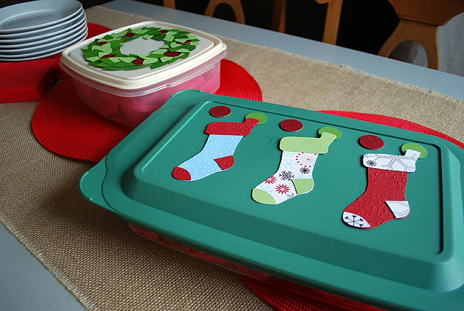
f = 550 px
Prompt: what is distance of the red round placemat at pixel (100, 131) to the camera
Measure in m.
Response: about 0.831 m

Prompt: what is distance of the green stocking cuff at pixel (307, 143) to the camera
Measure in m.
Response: about 0.654 m

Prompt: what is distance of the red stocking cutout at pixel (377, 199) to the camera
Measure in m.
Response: about 0.586 m

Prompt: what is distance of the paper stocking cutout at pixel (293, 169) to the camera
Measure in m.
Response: about 0.623 m

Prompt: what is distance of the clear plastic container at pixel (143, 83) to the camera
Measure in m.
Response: about 0.774 m

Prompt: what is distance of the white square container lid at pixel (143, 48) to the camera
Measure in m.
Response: about 0.870 m

